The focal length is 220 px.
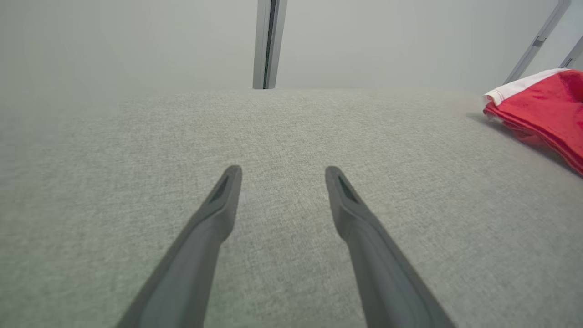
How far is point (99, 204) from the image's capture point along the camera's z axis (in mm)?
113

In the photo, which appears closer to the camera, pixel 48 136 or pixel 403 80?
pixel 48 136

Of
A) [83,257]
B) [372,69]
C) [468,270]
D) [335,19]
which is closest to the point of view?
[83,257]

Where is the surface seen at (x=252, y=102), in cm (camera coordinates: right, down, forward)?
(-4.3, -6.0, 24.5)

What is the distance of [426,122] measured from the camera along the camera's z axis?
260 mm

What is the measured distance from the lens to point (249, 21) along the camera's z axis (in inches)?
18.95

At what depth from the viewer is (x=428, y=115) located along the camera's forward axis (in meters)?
0.28

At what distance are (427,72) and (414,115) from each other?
624 millimetres

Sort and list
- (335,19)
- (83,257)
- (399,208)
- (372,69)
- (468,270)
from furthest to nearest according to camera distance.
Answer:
(372,69) → (335,19) → (399,208) → (468,270) → (83,257)

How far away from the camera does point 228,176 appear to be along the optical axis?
93mm

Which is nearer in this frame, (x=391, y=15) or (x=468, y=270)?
(x=468, y=270)

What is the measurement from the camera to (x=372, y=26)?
23.18 inches

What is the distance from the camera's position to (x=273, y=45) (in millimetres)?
536

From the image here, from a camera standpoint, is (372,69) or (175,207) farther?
(372,69)

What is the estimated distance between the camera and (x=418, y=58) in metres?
0.71

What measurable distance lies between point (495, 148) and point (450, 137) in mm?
51

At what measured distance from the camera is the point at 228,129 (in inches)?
7.35

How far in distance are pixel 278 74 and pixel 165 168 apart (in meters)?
0.50

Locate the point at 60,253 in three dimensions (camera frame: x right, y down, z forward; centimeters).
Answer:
(-10.1, 4.2, 9.1)

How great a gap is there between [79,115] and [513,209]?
0.35 metres

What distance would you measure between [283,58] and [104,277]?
566mm

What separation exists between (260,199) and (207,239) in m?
0.06

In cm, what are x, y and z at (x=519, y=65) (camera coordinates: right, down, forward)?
(99.1, -39.7, 91.4)
